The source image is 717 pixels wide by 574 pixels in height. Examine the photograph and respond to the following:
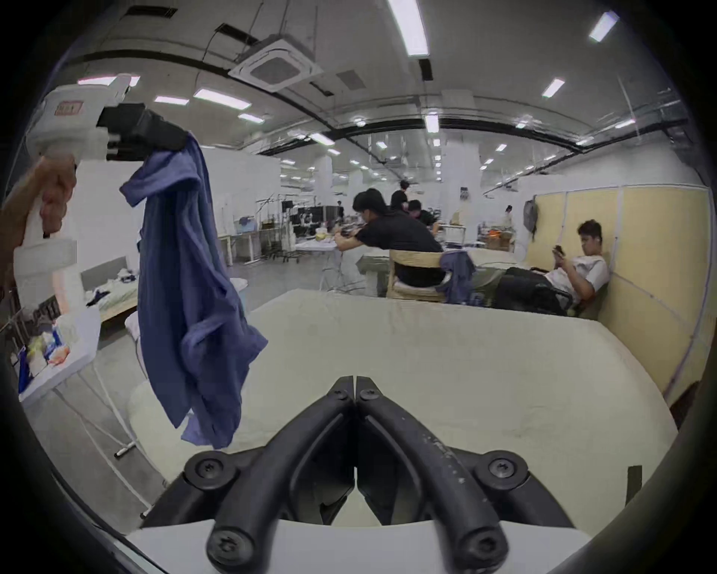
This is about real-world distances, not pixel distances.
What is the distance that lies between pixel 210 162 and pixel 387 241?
17.233 feet

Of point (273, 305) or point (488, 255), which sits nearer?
point (273, 305)

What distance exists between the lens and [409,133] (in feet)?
19.074

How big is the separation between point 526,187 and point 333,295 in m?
3.578

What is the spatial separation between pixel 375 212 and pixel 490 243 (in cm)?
552.1

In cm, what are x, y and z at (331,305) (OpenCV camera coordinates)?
(-14.3, 9.1, 109.3)

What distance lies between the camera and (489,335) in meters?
0.751

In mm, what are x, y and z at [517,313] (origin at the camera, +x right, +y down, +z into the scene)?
(825, 136, 899)

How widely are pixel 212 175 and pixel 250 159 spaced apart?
1.452 meters

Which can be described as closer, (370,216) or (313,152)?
(370,216)

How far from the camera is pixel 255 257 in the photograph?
4730mm

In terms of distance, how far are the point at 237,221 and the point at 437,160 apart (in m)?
6.231

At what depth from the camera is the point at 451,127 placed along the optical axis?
14.611 feet

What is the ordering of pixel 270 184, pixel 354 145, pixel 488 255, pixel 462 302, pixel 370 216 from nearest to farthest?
pixel 462 302 < pixel 370 216 < pixel 488 255 < pixel 270 184 < pixel 354 145

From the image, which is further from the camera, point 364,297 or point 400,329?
point 364,297

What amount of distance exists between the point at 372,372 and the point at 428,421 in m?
0.233

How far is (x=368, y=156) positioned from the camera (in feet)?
21.435

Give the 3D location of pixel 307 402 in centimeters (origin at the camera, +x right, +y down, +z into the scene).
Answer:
(-13.9, 31.0, 50.8)

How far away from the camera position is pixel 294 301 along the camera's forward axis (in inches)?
45.21

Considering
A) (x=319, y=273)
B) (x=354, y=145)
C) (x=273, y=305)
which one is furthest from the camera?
(x=354, y=145)

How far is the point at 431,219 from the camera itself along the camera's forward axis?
10.162ft

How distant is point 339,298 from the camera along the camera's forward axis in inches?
46.52

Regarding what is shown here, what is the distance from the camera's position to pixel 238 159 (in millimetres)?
4474
